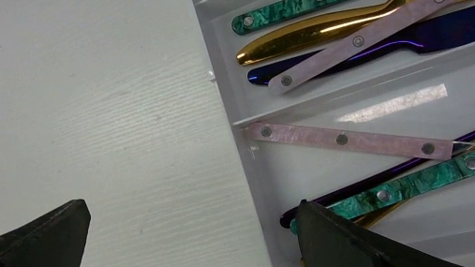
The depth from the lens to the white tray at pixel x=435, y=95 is 21.4 centimeters.
